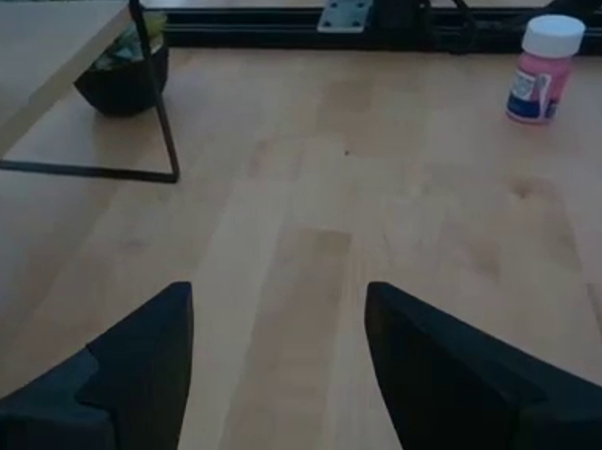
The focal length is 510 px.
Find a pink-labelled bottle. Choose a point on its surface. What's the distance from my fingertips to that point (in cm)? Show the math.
Where the fingertips would meet: pixel (282, 307), depth ≈ 11.0 cm
Pink-labelled bottle: pixel (553, 35), depth ≈ 37.4 cm
Ahead = object depth - fingertip depth = 37.4 - 11.0 = 26.4 cm
Right of the fingertips ≈ 22.6 cm
Down from the fingertips ≈ -15.5 cm
Total distance = sqrt(ahead^2 + right^2 + down^2) = sqrt(26.4^2 + 22.6^2 + (-15.5)^2) = 38.1 cm
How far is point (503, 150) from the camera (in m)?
0.401
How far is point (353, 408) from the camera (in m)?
0.260
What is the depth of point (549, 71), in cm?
39.0
